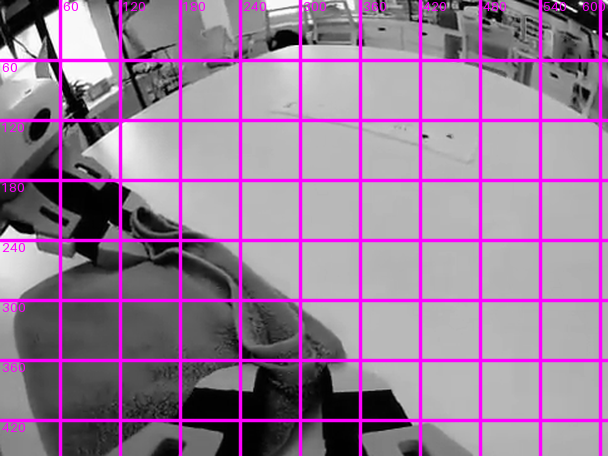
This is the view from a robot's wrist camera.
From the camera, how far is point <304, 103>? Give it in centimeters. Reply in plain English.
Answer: The depth of point <304, 103> is 36.7 centimetres.
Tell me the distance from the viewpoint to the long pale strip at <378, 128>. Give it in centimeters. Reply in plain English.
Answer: From the lens, the long pale strip at <378, 128> is about 28.7 centimetres away.
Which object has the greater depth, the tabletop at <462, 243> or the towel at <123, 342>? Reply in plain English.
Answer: Between the tabletop at <462, 243> and the towel at <123, 342>, the more distant from the lens is the tabletop.
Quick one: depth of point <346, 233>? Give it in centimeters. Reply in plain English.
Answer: Point <346, 233> has a depth from the camera of 18.3 centimetres.
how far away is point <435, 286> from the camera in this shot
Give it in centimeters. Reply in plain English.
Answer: The depth of point <435, 286> is 14.6 centimetres.
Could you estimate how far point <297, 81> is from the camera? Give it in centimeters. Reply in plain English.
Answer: Along the camera's viewing axis, point <297, 81> is 46.2 centimetres out.
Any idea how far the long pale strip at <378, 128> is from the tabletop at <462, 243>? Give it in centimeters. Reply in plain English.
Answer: The distance of the long pale strip at <378, 128> from the tabletop at <462, 243> is about 17.7 centimetres.
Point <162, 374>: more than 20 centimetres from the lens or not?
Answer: Nope.
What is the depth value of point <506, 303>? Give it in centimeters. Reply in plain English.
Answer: Looking through the camera, point <506, 303> is about 12.8 centimetres away.
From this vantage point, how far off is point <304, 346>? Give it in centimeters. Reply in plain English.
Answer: The camera's distance to point <304, 346> comes out to 10.6 centimetres.
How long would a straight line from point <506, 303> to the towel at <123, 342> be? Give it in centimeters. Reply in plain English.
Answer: Measured in 3D, the distance from point <506, 303> to the towel at <123, 342> is 22.7 centimetres.
